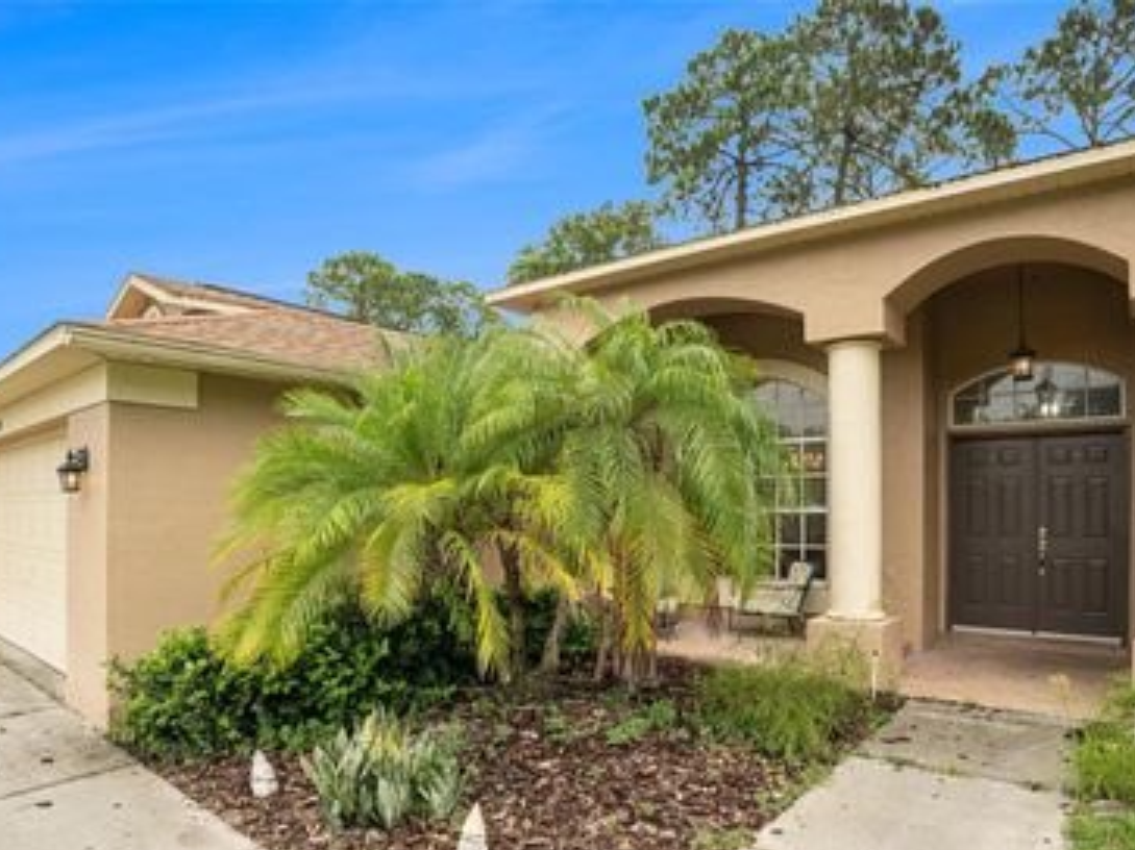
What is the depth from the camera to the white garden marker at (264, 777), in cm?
439.8
